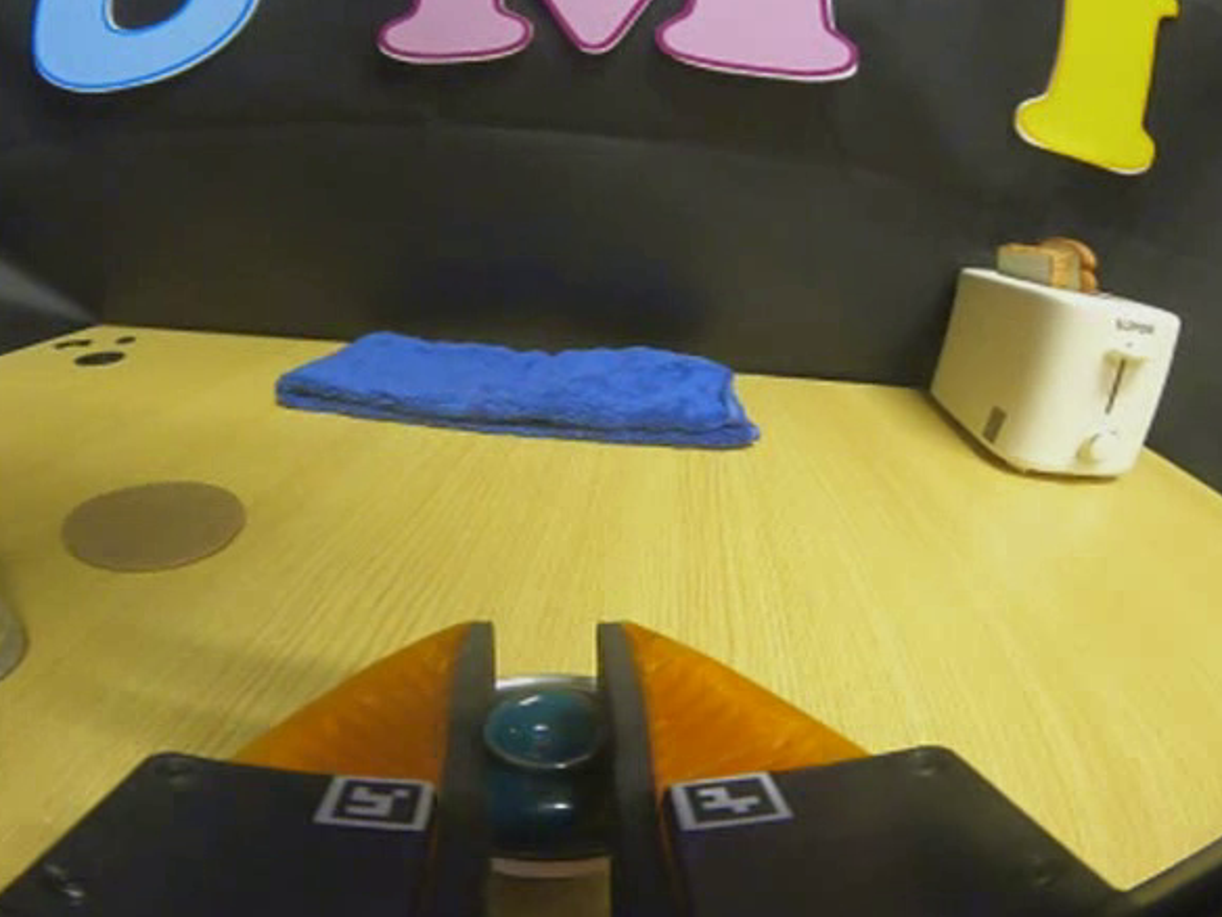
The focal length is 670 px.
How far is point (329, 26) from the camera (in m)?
0.49
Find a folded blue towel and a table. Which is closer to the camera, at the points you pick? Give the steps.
Folded blue towel: at (519, 388), depth ≈ 51.6 cm
Table: at (980, 606), depth ≈ 25.6 cm
Depths: 25.6 < 51.6
Closer to the camera: table
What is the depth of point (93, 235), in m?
0.62
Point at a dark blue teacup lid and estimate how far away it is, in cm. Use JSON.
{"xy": [542, 758], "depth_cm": 9.5}
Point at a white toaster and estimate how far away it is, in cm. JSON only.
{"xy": [1053, 369], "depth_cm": 37.3}
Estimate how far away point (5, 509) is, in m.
0.30
